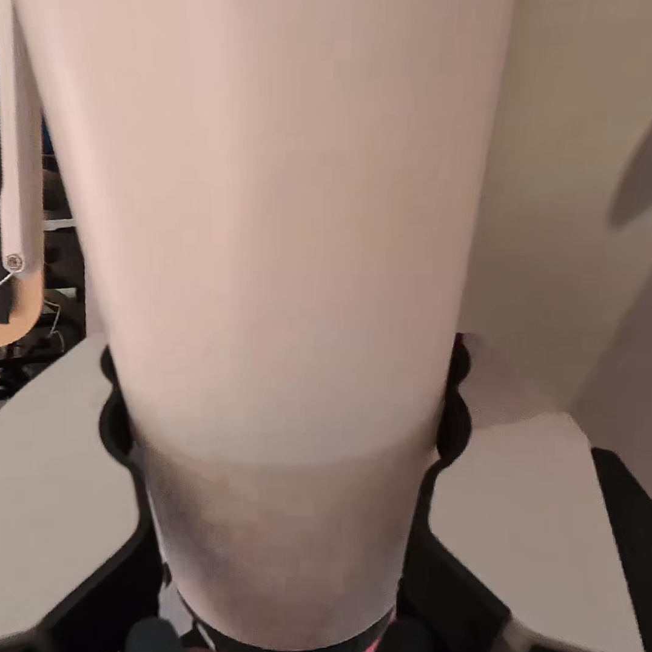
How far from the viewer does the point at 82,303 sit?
2353 millimetres

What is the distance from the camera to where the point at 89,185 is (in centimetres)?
6.9

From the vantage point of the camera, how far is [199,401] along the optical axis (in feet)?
0.264

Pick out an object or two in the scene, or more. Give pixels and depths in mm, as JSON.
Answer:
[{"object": "white paper cup", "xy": [272, 164], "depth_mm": 64}]

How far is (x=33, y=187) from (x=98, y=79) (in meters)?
0.349

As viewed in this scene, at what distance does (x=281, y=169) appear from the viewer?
6.4 cm

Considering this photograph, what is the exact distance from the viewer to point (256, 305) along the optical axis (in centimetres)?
7.2

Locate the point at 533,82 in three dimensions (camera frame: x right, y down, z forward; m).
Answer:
(0.088, -0.104, 0.232)

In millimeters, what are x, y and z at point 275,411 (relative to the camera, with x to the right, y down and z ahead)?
(-9, 15, 80)

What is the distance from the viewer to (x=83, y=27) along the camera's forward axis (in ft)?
0.193

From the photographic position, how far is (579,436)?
0.301 feet

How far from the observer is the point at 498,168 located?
0.802 ft

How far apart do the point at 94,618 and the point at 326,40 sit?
0.078 meters

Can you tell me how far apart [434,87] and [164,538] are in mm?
103
